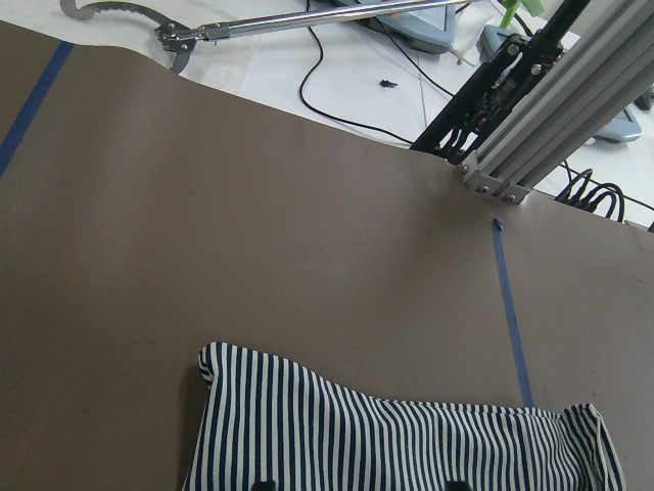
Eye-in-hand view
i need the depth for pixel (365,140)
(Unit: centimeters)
45.6
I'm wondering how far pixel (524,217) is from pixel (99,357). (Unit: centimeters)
40.6
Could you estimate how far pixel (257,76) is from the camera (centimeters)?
61.1
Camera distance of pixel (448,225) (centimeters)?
43.6
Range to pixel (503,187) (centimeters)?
46.5
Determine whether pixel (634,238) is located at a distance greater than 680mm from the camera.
Nope.
